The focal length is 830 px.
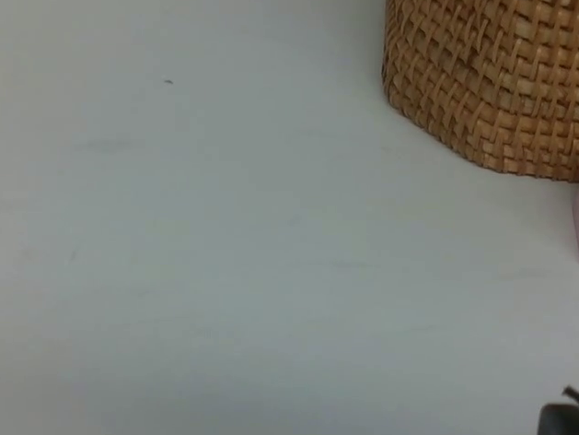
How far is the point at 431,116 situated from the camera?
34.5 centimetres

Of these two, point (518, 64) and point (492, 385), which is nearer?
point (492, 385)

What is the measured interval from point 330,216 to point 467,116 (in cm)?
7.1

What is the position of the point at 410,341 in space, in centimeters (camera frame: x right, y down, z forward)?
(3.9, 4.0, 26.3)

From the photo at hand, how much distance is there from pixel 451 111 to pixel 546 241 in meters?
0.065

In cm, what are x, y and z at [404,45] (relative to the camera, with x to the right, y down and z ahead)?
(4.8, -7.1, 34.6)

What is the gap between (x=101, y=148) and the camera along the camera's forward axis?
322mm

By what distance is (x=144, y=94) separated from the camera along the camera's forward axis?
353 mm

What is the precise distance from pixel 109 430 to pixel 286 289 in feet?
0.250

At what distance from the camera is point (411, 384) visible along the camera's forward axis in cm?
25.0

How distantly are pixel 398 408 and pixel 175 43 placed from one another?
0.706ft

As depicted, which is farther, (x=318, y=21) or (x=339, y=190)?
(x=318, y=21)

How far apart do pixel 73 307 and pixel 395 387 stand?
10.2cm

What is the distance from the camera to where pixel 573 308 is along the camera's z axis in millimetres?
283

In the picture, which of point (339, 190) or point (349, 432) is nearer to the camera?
point (349, 432)

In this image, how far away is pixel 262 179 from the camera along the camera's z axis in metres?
0.318

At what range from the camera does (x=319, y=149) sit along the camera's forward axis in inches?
13.27

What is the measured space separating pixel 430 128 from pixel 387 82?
1.28 inches

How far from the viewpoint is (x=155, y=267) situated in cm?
27.6

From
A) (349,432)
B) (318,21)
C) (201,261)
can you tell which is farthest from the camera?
(318,21)

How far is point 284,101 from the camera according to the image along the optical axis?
361 mm

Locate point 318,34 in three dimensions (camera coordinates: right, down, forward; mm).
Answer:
(15, -89, 410)

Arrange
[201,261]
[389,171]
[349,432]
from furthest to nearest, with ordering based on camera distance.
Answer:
[389,171] → [201,261] → [349,432]
